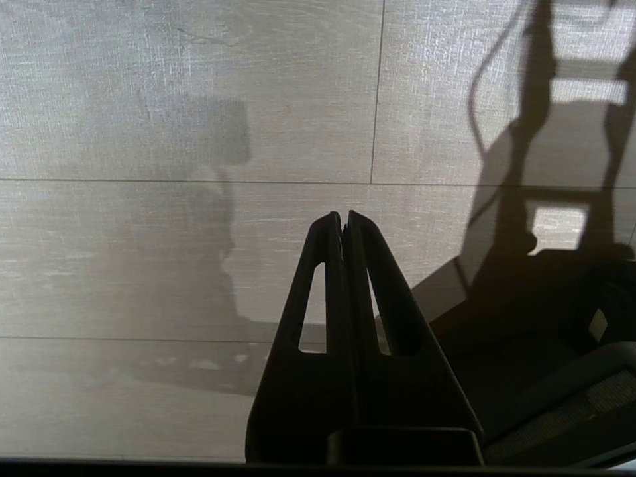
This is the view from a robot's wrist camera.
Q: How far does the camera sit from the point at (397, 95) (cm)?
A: About 40 centimeters
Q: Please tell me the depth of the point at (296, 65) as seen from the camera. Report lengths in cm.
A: About 39 centimeters
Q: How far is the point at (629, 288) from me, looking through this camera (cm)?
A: About 41 centimeters
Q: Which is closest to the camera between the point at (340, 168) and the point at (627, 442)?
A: The point at (627, 442)
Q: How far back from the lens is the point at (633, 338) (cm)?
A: About 40 centimeters
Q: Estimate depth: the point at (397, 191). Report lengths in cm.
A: About 44 centimeters
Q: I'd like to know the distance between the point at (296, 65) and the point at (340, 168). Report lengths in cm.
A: About 10 centimeters
